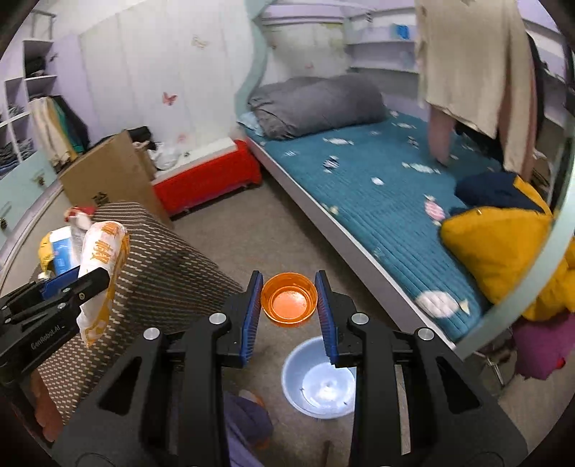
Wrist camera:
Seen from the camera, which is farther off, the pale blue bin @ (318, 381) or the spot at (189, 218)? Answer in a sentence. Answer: I think the spot at (189, 218).
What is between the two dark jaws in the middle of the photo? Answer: a round orange object
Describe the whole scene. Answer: A cluttered bedroom is seen from above the floor, with a bed on the right and a cloth-covered surface holding various items on the left. Dark robot jaws reach in from the bottom, and another dark gripper at the left edge is by a white and orange packet. Clothes hang near the bed, and a pale round basin sits on the floor.
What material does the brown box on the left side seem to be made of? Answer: cardboard
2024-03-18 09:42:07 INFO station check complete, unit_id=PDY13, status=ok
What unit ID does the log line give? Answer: PDY13
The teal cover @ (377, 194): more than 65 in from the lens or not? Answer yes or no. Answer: No
